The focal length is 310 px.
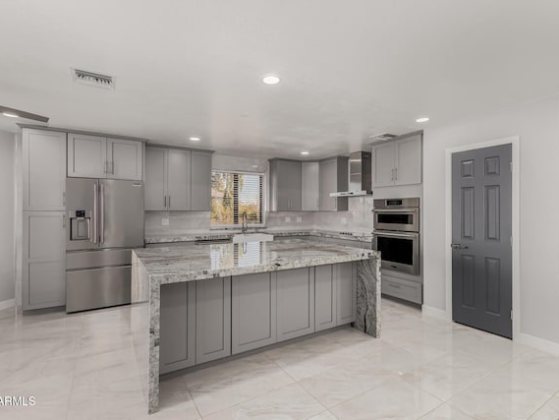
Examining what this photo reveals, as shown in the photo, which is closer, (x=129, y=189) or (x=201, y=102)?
(x=201, y=102)

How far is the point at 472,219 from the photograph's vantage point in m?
3.48

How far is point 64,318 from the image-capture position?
3.91 m

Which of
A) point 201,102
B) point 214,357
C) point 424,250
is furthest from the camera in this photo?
point 424,250

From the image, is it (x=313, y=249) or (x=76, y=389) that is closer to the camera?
(x=76, y=389)

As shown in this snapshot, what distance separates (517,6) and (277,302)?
2.64m

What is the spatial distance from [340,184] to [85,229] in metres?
4.25

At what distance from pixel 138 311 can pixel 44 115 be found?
2553 millimetres

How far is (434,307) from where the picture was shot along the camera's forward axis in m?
3.92

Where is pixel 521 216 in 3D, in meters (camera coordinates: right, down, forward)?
(2.43, 0.07, 3.10)

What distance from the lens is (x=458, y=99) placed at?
298cm

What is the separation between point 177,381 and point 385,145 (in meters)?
4.02

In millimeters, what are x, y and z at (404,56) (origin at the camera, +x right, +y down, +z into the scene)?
(867, -1065, 2138)

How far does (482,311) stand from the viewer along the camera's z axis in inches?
134

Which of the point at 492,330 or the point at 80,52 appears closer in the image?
the point at 80,52

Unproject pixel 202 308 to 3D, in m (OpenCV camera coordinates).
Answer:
(-0.63, 0.80, 2.52)

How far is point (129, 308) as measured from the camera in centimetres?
435

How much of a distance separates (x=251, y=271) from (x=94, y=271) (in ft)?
9.84

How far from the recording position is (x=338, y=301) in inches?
130

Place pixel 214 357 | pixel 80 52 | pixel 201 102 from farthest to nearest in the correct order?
pixel 201 102, pixel 214 357, pixel 80 52

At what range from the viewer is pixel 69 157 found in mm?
4141

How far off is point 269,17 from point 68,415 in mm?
2772

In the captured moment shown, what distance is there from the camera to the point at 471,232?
3499 mm
